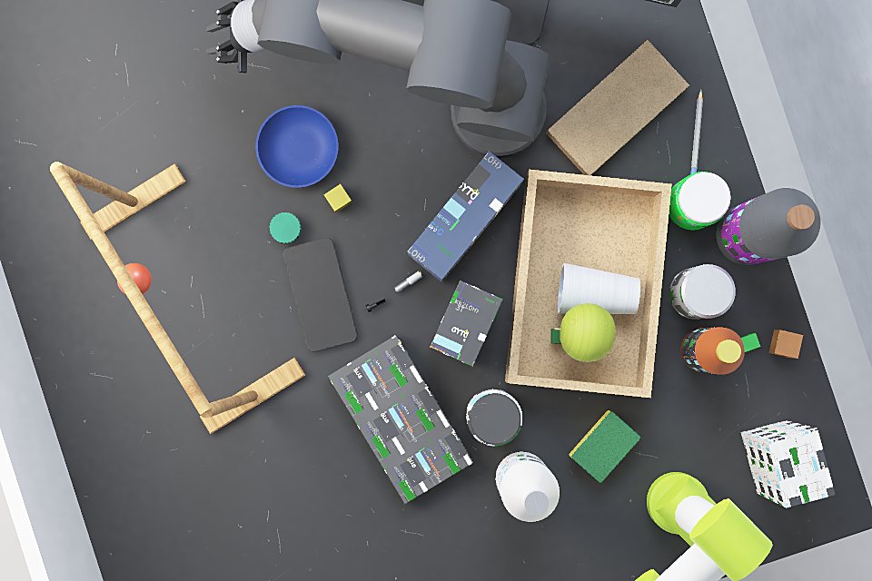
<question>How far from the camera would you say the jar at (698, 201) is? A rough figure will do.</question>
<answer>193 cm</answer>
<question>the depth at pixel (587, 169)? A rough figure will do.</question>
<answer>200 cm</answer>
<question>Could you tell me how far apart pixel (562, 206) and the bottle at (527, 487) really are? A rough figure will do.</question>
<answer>45 cm</answer>
